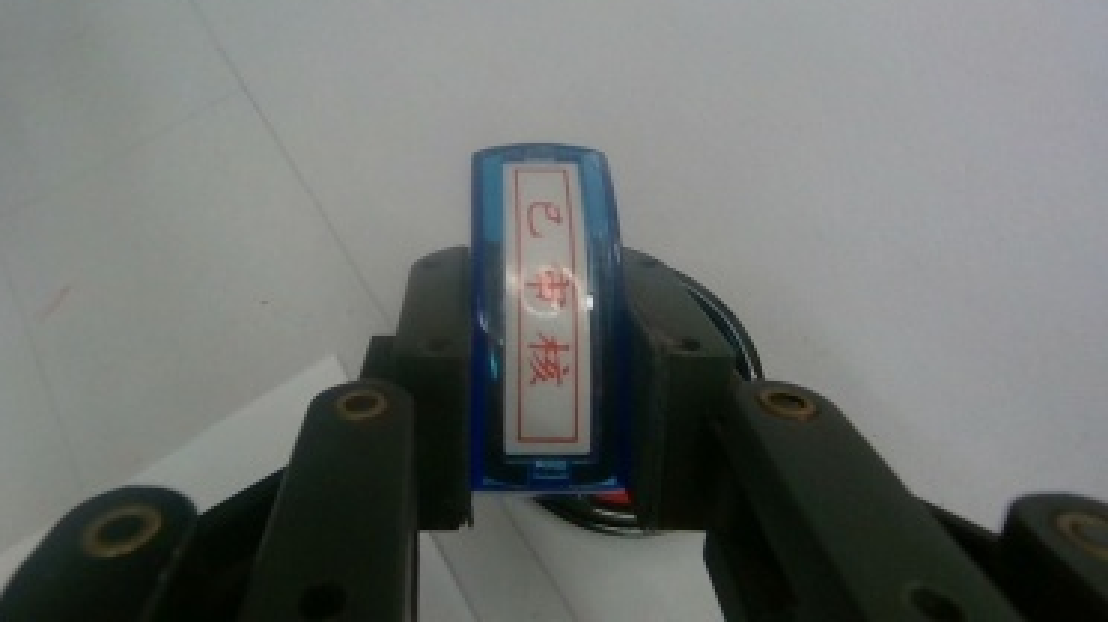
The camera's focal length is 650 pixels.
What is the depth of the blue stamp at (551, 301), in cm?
9.5
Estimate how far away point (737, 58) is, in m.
0.212
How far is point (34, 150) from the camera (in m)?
0.218
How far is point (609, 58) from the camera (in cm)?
21.6
